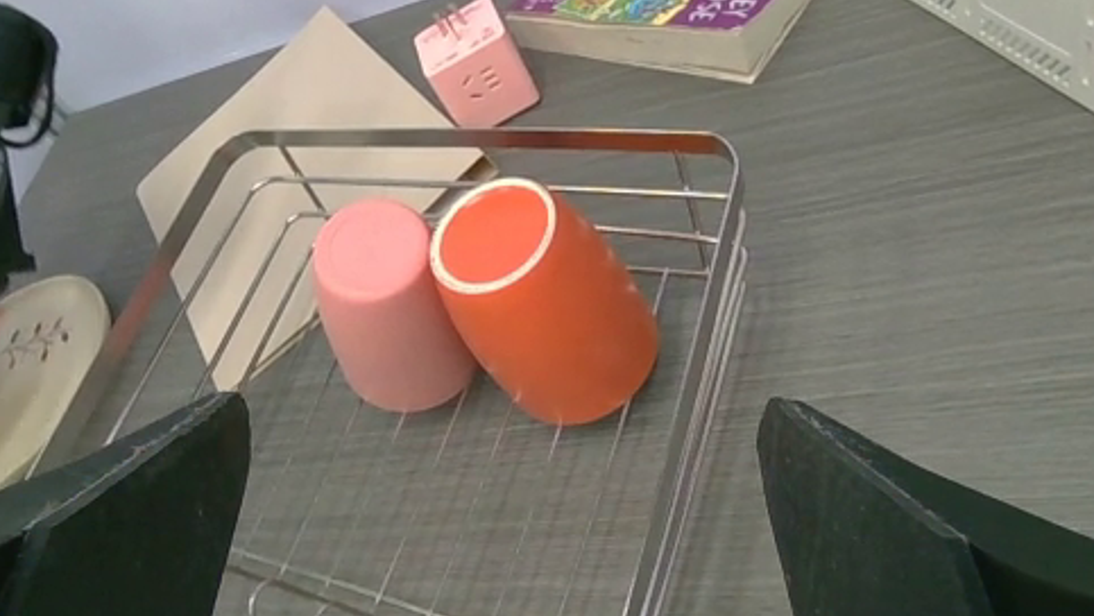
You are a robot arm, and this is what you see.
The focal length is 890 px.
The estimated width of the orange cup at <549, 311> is 75 mm.
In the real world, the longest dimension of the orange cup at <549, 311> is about 120 mm.
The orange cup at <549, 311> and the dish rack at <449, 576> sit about 156 mm from each other.
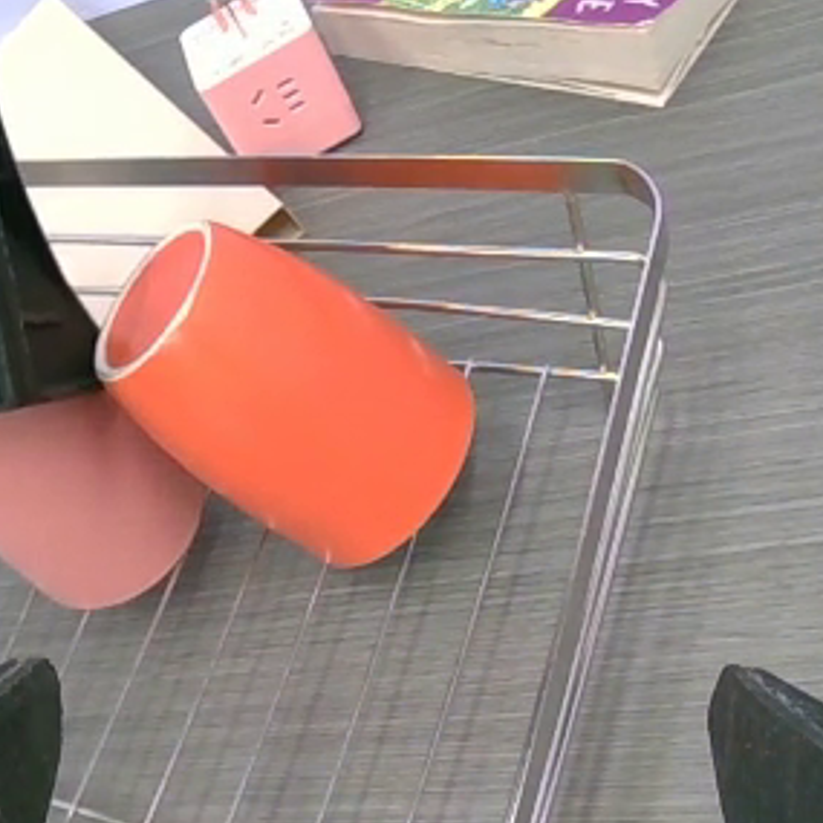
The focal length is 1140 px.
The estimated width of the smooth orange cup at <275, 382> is 73 mm.
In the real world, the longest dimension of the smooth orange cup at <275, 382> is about 117 mm.
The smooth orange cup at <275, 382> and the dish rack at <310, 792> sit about 144 mm from each other.
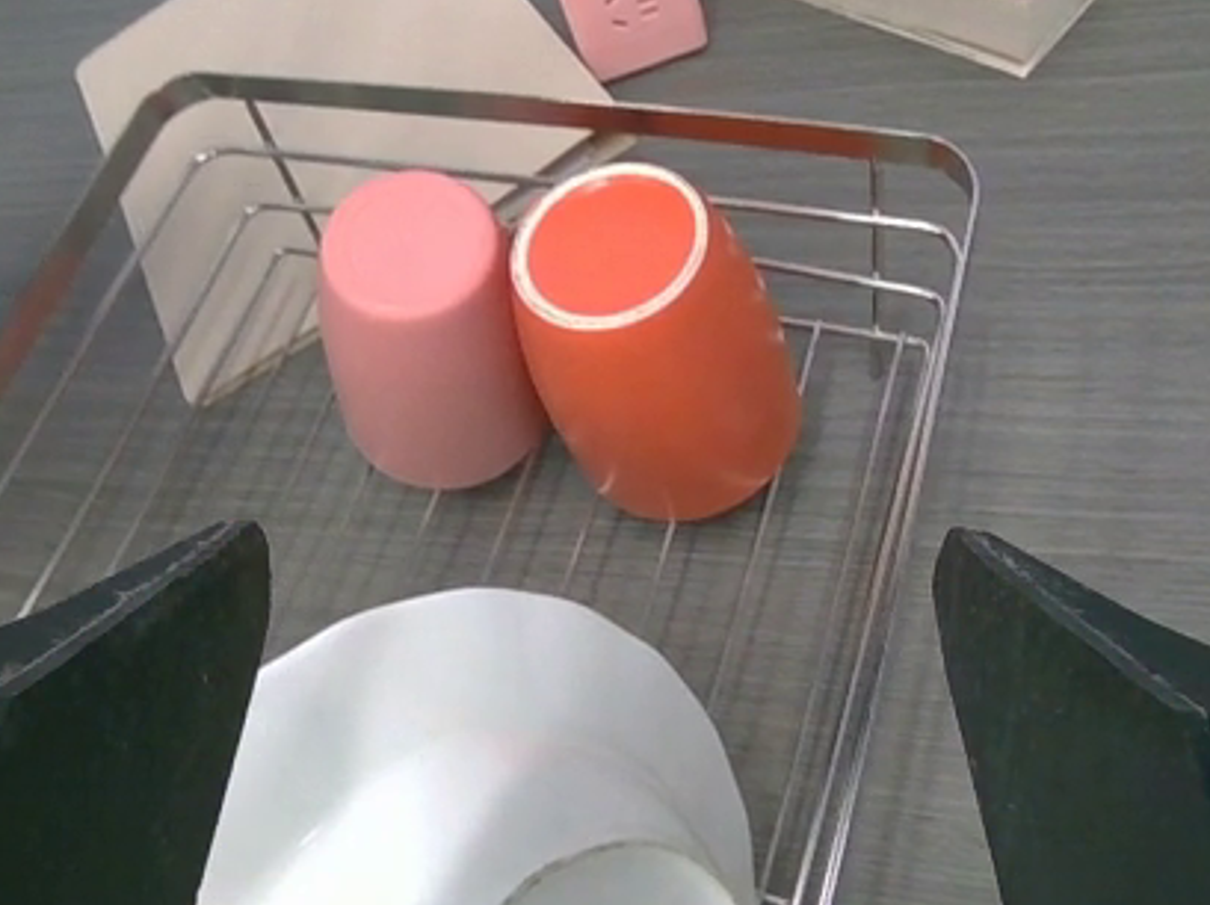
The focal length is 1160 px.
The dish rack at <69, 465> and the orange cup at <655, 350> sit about 329 mm from each other.
